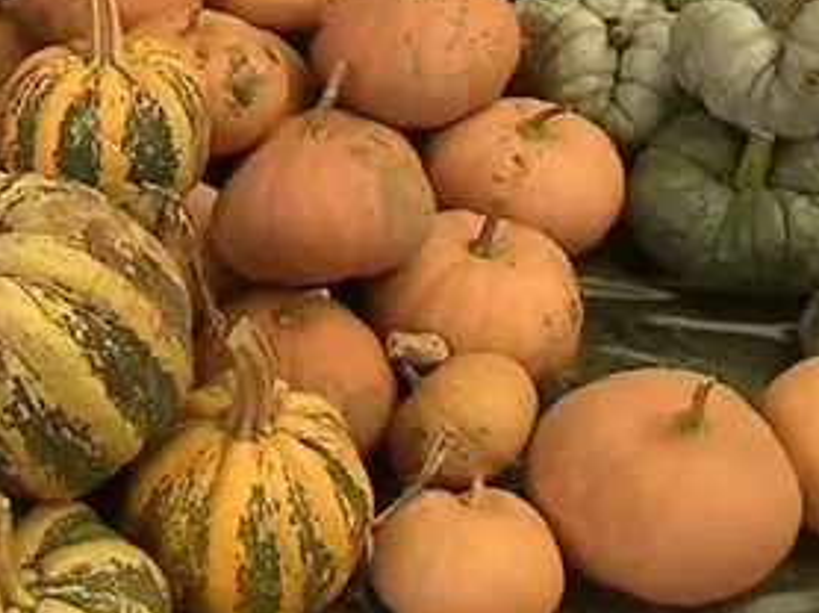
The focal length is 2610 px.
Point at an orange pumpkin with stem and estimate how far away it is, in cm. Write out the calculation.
Pixel: (487, 293)
Endpoints: (369, 281), (584, 313)
Span in pixels = √((584 − 369)² + (313 − 281)²) = 217 px
Physical span ≈ 17.0 cm
Depth = focal length × physical span ÷ span in pixels = 2610 × 17.0 ÷ 217 = 204.5 cm
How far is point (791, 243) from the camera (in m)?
2.164
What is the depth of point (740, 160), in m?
2.215
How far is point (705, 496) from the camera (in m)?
1.828
